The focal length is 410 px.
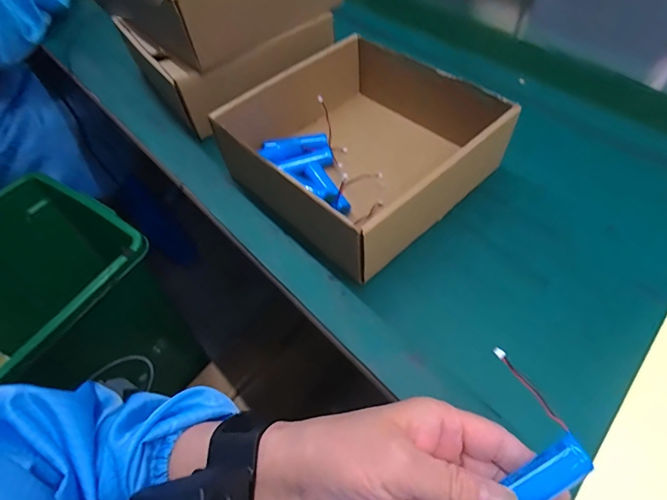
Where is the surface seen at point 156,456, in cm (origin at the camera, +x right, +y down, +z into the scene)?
(-10.8, 12.6, 24.8)

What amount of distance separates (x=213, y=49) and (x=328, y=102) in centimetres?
13.0

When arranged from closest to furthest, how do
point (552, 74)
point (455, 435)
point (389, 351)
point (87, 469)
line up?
point (455, 435), point (87, 469), point (389, 351), point (552, 74)

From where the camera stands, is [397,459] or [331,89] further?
[331,89]

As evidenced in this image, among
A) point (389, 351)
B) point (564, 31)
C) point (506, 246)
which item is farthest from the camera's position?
point (564, 31)

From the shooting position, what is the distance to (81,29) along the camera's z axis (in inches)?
22.41

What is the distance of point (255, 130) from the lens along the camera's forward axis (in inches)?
16.28

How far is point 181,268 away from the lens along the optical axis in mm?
993

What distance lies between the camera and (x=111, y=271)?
0.56m

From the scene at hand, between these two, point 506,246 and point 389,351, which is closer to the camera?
point 389,351

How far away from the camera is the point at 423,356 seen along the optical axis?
1.020ft

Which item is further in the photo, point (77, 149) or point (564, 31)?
point (564, 31)

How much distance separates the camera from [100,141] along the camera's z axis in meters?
0.82

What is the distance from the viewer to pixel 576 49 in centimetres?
154.6

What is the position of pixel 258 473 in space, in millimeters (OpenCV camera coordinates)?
(-39, 118, 214)

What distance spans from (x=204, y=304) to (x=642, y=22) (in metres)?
1.73

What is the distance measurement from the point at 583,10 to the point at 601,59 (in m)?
0.19

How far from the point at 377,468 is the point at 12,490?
0.580 ft

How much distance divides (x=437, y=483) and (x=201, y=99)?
0.41m

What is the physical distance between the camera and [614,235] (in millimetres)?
358

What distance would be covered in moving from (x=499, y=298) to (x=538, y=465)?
0.15 meters

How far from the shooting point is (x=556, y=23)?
5.034ft

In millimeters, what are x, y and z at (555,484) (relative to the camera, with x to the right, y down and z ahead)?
(109, 115, 200)
